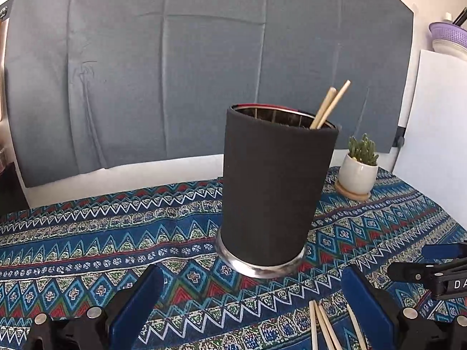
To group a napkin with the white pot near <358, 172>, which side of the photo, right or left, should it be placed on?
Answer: right
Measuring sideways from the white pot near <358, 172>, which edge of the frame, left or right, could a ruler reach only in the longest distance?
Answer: left
